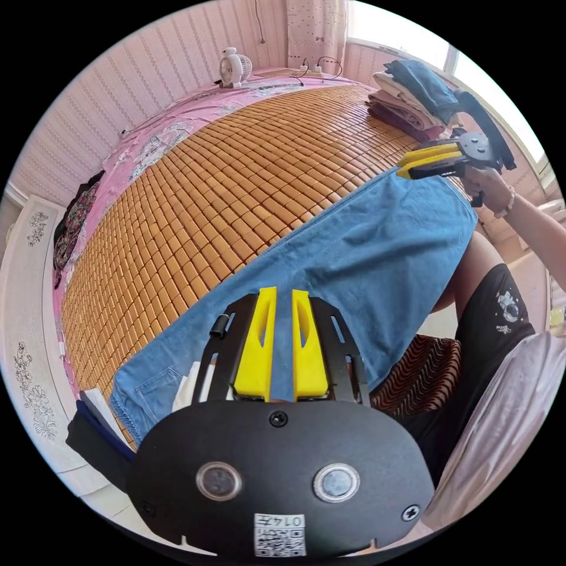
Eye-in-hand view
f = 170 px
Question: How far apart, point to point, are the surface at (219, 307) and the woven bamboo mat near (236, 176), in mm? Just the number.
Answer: 311

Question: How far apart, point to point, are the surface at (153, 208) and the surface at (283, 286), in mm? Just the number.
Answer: 427

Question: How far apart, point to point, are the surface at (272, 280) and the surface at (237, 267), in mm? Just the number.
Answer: 68

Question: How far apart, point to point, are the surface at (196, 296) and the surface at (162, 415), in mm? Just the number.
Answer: 263

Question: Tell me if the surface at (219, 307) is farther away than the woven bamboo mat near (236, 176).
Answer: No.

